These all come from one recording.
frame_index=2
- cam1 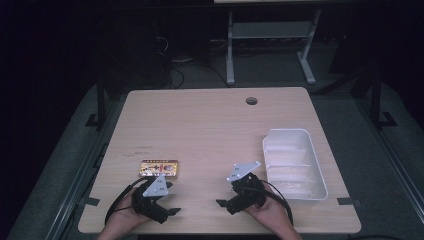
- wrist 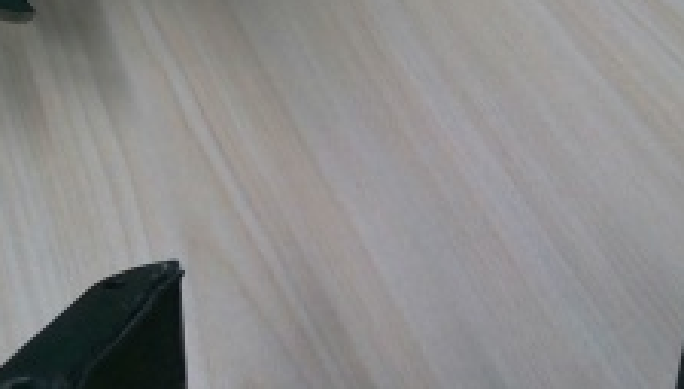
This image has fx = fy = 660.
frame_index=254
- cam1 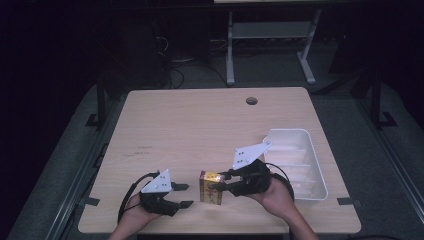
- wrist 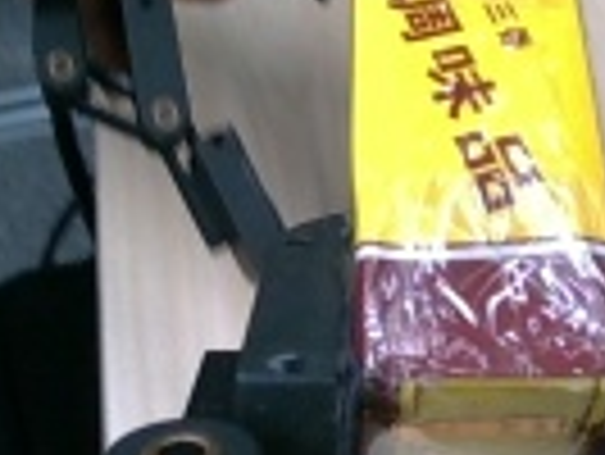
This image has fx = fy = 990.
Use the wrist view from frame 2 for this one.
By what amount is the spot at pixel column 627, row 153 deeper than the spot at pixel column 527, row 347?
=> The spot at pixel column 627, row 153 is 24mm farther back.
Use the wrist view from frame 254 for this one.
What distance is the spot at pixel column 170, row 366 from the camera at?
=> Maybe 279mm.
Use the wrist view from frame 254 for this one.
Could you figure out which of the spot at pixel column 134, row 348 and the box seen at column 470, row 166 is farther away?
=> The spot at pixel column 134, row 348 is deeper.
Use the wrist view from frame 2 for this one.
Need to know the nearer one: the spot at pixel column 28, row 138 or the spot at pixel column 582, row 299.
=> The closer one is the spot at pixel column 582, row 299.
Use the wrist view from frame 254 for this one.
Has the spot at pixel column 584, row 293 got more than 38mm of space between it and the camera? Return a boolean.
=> True
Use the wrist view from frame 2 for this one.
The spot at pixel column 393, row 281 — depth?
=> I'd estimate 157mm.
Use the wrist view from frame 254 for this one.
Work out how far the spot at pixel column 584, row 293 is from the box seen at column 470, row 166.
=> About 15mm.
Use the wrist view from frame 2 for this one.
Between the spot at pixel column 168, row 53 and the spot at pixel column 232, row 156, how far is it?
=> Roughly 45mm in a straight line.
